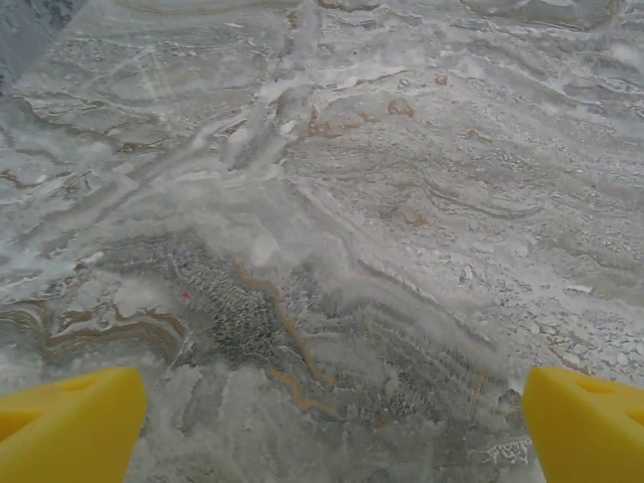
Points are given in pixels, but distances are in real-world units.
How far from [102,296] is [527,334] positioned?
0.539 feet

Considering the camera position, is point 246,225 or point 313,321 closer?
point 313,321

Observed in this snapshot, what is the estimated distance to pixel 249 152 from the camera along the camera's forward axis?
0.20 metres

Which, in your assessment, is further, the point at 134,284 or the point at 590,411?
the point at 134,284

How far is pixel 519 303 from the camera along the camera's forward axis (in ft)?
0.48

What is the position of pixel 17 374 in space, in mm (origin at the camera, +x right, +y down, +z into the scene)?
(-113, 48, 142)

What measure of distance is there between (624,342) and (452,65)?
0.558 ft

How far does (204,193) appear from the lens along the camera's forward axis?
0.609 feet

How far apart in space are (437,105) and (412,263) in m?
0.10

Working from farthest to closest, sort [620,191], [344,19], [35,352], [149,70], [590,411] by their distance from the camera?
[344,19]
[149,70]
[620,191]
[35,352]
[590,411]

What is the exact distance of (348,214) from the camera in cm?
17.5

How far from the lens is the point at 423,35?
24.9 centimetres

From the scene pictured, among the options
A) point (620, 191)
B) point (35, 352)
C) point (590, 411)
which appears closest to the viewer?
point (590, 411)

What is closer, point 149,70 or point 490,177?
point 490,177

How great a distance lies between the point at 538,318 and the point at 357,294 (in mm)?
67

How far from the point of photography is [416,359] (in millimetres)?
138

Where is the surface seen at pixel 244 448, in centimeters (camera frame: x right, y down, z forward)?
(-2.7, 6.6, 12.6)

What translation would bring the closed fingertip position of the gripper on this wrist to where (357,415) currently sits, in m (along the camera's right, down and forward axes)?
(0.009, 0.022, 0.036)

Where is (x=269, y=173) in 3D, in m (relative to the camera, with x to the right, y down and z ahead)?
(-0.028, -0.033, 0.190)

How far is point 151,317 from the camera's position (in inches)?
5.98

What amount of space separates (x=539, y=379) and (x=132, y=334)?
136 millimetres

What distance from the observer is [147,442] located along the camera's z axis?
128mm

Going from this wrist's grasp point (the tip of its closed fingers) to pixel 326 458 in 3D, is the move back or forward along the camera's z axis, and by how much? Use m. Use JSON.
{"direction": "forward", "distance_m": 0.030}

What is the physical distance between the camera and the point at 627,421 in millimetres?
65

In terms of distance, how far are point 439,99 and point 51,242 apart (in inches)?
8.02

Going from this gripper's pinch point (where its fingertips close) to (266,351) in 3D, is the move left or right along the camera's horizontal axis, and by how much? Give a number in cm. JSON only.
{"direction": "left", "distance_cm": 2.3}

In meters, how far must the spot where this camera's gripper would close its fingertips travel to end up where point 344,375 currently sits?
0.04
